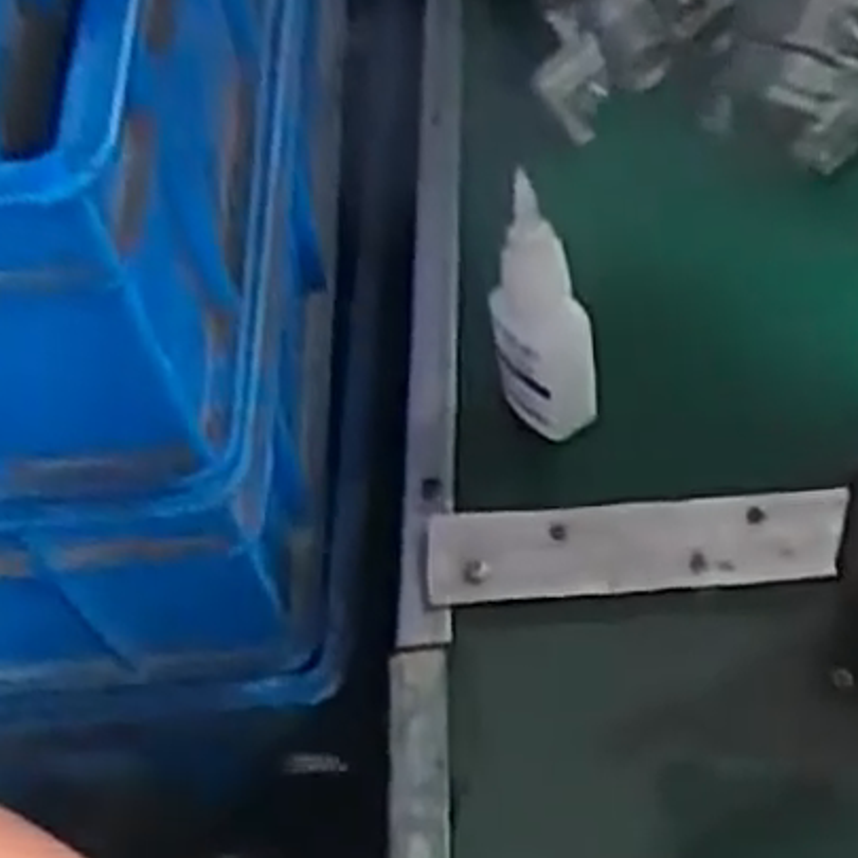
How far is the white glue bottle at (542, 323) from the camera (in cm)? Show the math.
Opposite edges: (516, 170), (562, 442)
Actual span ~ 9.0 cm
Apparent span = sqrt((562 - 516)**2 + (442 - 170)**2) = 276 px
Focal length ~ 1360 px
Depth = focal length * actual span / apparent span = 1360 * 9.0 / 276 = 44.3 cm
